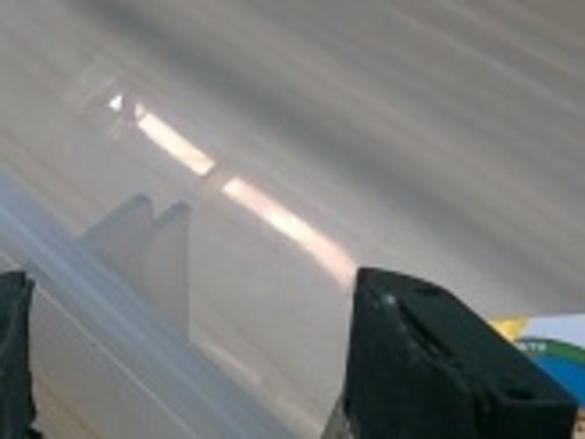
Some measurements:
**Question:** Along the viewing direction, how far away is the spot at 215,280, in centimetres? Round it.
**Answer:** Approximately 20 centimetres.

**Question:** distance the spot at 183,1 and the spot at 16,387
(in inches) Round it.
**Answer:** Approximately 8 inches.

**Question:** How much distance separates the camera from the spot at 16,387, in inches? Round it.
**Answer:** Approximately 3 inches.

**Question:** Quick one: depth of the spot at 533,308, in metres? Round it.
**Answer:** Approximately 0.21 metres.

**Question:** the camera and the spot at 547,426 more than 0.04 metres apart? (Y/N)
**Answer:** Y.

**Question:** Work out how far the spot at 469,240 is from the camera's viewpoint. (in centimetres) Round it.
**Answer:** Approximately 22 centimetres.

